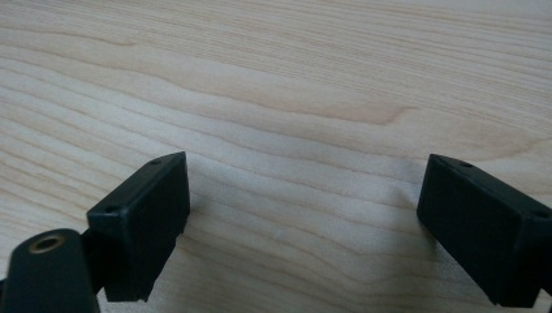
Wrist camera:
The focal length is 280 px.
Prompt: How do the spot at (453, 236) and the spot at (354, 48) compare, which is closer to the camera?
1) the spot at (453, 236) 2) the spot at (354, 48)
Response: 1) the spot at (453, 236)

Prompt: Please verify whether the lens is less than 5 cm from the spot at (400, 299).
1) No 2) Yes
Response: 1) No

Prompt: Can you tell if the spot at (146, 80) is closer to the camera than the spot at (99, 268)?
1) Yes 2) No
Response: 2) No

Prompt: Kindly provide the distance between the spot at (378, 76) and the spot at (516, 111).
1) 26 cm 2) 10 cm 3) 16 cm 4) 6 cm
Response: 4) 6 cm

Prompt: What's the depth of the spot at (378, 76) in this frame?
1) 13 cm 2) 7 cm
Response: 1) 13 cm

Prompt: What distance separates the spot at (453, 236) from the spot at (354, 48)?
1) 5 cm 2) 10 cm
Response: 2) 10 cm

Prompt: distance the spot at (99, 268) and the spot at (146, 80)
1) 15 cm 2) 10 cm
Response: 2) 10 cm

